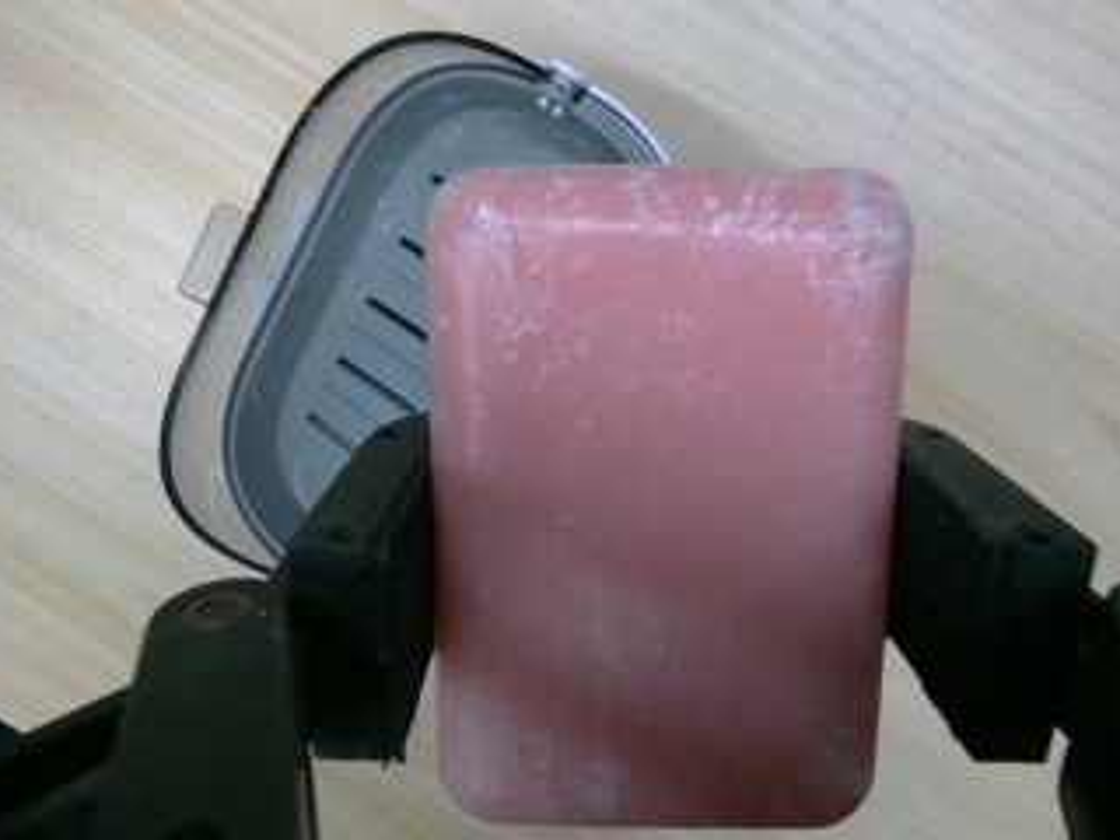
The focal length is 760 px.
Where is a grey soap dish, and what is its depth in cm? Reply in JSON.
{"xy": [306, 358], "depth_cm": 18.6}
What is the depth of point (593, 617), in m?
0.08
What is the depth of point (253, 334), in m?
0.18
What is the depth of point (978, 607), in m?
0.07
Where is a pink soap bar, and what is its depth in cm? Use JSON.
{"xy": [666, 306], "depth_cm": 7.6}
